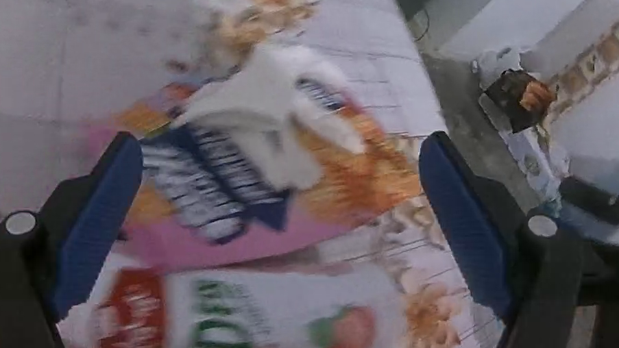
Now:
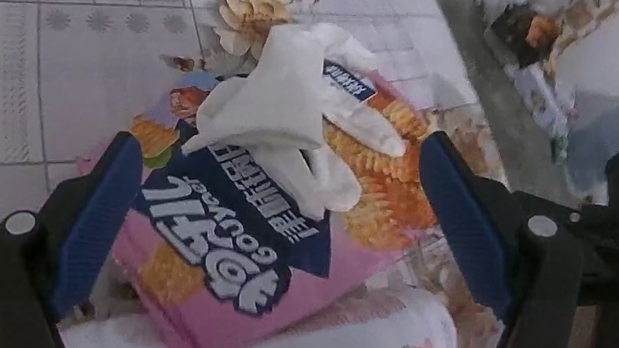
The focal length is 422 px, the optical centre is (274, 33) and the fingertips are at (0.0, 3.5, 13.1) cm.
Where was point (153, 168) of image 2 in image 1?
[147, 138]
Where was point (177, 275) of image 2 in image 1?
[153, 203]
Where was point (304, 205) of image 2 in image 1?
[269, 180]
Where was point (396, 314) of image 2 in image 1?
[343, 275]
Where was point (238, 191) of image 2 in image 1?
[217, 164]
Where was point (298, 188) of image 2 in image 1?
[266, 166]
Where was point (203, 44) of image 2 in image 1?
[198, 55]
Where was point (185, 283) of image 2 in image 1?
[160, 209]
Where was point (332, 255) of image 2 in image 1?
[289, 218]
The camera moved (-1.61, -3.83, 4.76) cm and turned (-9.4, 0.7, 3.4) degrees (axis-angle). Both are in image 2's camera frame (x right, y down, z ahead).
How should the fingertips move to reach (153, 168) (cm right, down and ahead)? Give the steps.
Same point in image 1: (147, 138)
Lens distortion: small
Corrected for the turn = (147, 138) rotated by (9.4, -0.7, -3.4) degrees = (149, 74)
Disparity in y = 74 - 168 = -94 px
Pixels from centre = 74 - 33 = 41 px
Depth = (focal length * move down - pixels from centre * move ahead) / disparity = (422 * (-3.83) - 41 * 4.76) / (-94) = (-1616.26 - 195.16) / (-94) = -1811.42 / (-94) = 19.3 cm
Right of the camera ≈ -6.0 cm
Down from the camera ≈ 6.7 cm
From the fingertips = (right, down, depth) - fingertips = (-6.0, 6.7, 19.3) - (0.0, 3.5, 13.1) = (-6.0, 3.2, 6.2) cm
Between the fingers? no
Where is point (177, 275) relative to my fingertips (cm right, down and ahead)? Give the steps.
Same point in image 1: (153, 203)
Lens distortion: too large to triangulate
Depth by eye ≈ 13.4 cm
Right of the camera ≈ -3.6 cm
Down from the camera ≈ 8.9 cm
From the fingertips = (right, down, depth) - fingertips = (-3.6, 8.9, 13.4) - (0.0, 3.5, 13.1) = (-3.6, 5.4, 0.3) cm
Between the fingers? no
